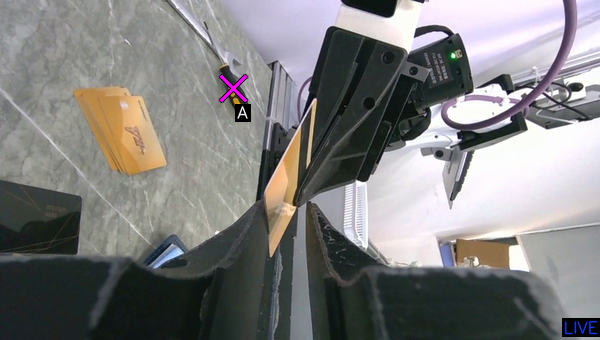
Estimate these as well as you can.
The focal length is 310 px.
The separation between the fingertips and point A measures 41.3 cm.
